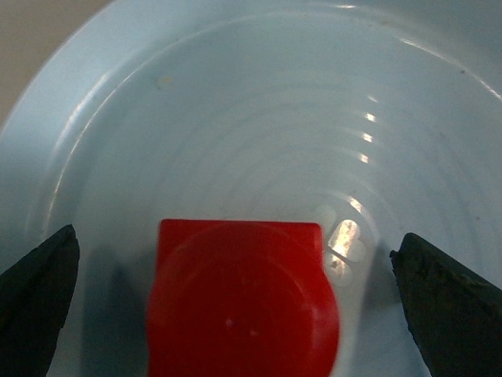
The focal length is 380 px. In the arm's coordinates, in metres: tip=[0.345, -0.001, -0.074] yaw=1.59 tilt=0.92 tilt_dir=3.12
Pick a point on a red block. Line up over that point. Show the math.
Red block: at (242, 297)
Spot straight below the gripper: (236, 240)
Error right in the picture ≈ -0.003 m
Error up in the picture ≈ -0.016 m
Picture right, in the arm's axes = (cos(yaw), sin(yaw)) = (cos(1.59), sin(1.59)) = (-0.019, 1.000)
Picture up, in the arm's axes = (-sin(yaw), cos(yaw)) = (-1.000, -0.019)
Move = error right × picture right + error up × picture up = -0.003 × (-0.019, 1.000) + (-0.016) × (-1.000, -0.019) = (0.016, -0.003) m
New position = tip + move = (0.345, -0.001) + (0.016, -0.003) = (0.361, -0.004) m
Distance to move = √(0.016² + (-0.003)²) = 0.016 m
Lined up already (within 0.02 m)? 0.016 < 0.02, so yes
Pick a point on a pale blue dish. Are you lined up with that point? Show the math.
Pale blue dish: at (62, 137)
Spot straight below the gripper: (236, 240)
Error right in the picture ≈ -0.051 m
Error up in the picture ≈ 0.030 m
Picture right, in the arm's axes = (cos(yaw), sin(yaw)) = (cos(1.59), sin(1.59)) = (-0.019, 1.000)
Picture up, in the arm's axes = (-sin(yaw), cos(yaw)) = (-1.000, -0.019)
Move = error right × picture right + error up × picture up = -0.051 × (-0.019, 1.000) + 0.030 × (-1.000, -0.019) = (-0.029, -0.052) m
New position = tip + move = (0.345, -0.001) + (-0.029, -0.052) = (0.316, -0.053) m
Distance to move = √((-0.029)² + (-0.052)²) = 0.060 m
Lined up (within 0.02 m)? 0.060 ≥ 0.02, so no
